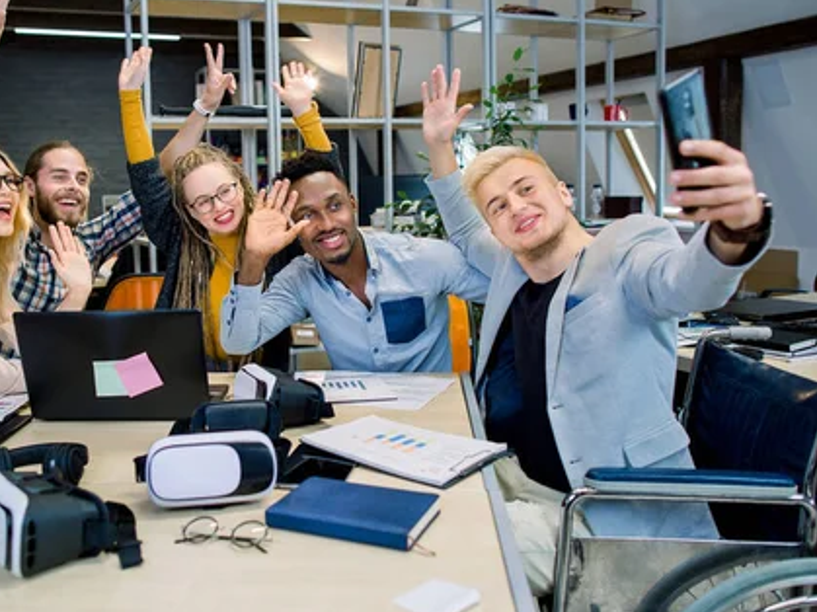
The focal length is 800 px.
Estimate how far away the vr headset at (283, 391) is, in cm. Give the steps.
Edges: (233, 382), (333, 416)
True size ≈ 22.1 cm
Size in the image = sqrt((333 - 233)^2 + (416 - 382)^2) = 106 px
Distance from the camera = focal length * true size / size in the image = 800 * 22.1 / 106 = 166.8 cm
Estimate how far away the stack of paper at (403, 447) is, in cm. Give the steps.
Edges: (301, 439), (505, 452)
True size ≈ 38.1 cm
Size in the image = sqrt((505 - 301)^2 + (452 - 439)^2) = 204 px
Distance from the camera = focal length * true size / size in the image = 800 * 38.1 / 204 = 149.4 cm
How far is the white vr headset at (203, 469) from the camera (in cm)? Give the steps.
Edges: (144, 473), (278, 465)
True size ≈ 20.8 cm
Size in the image = sqrt((278 - 144)^2 + (473 - 465)^2) = 134 px
Distance from the camera = focal length * true size / size in the image = 800 * 20.8 / 134 = 124.2 cm
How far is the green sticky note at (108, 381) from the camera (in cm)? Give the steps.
Edges: (110, 360), (110, 397)
True size ≈ 8.0 cm
Size in the image = 397 - 360 = 37 px
Distance from the camera = focal length * true size / size in the image = 800 * 8.0 / 37 = 173.0 cm
